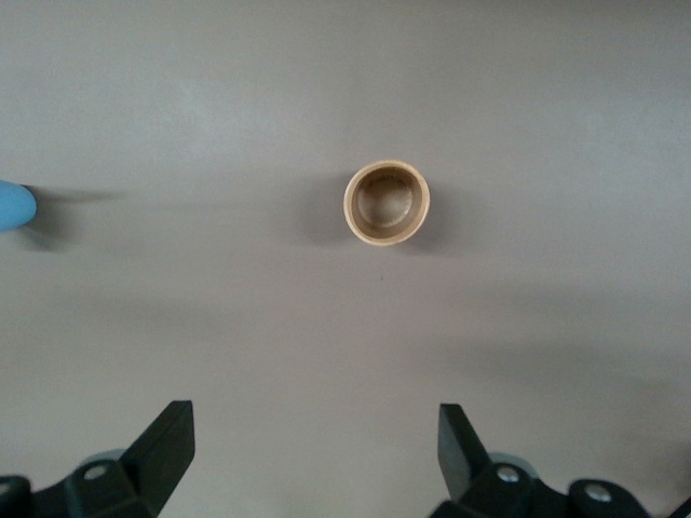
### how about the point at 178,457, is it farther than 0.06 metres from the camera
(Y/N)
Y.

